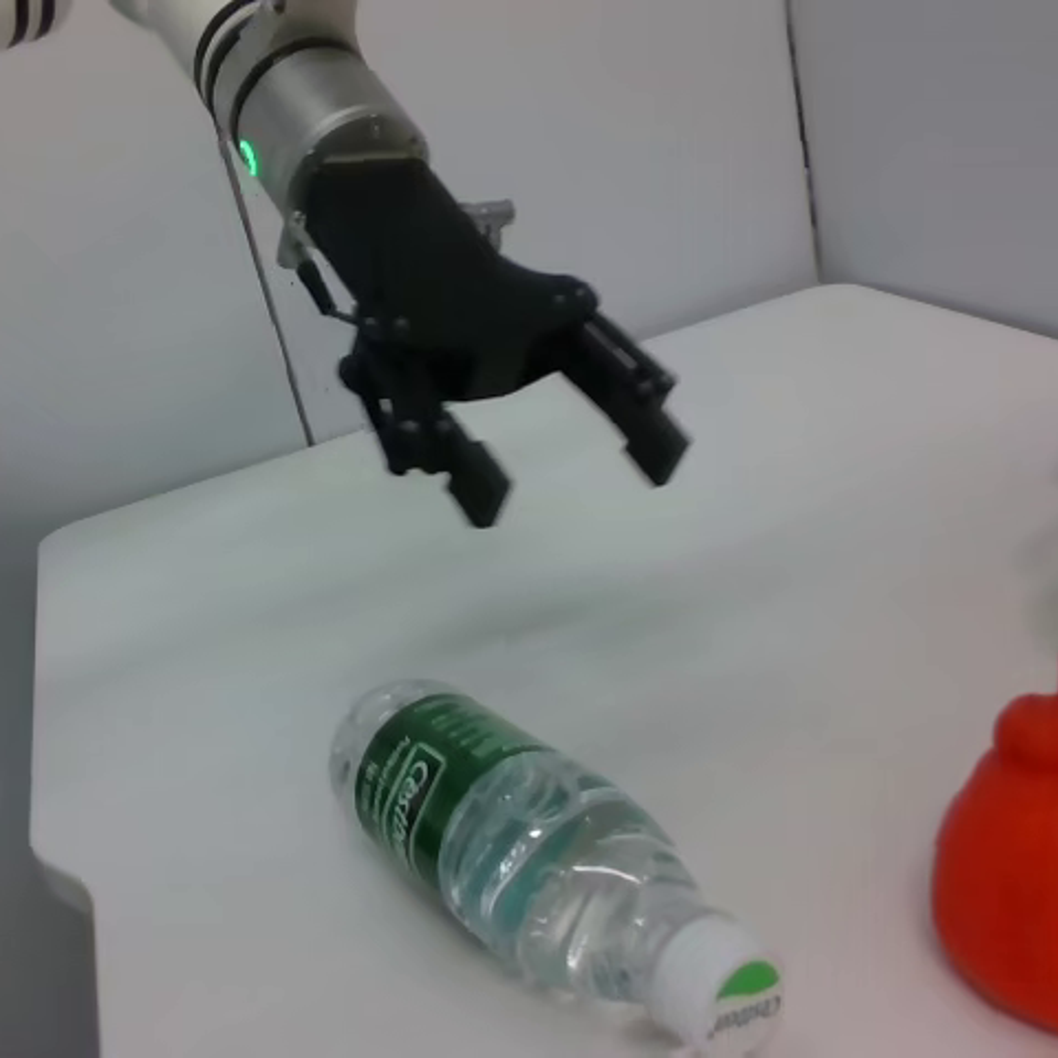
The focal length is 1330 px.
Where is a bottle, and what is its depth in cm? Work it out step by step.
Pixel: (543, 858)
Opposite edges: (490, 949), (627, 797)
Size in the image = √((627 - 490)² + (949 - 797)²) = 205 px
Physical size ≈ 6.0 cm
Depth = focal length · physical size / size in the image = 1330 · 6.0 / 205 = 38.9 cm
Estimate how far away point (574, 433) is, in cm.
84.3
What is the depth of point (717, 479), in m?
0.720
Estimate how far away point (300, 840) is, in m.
0.506
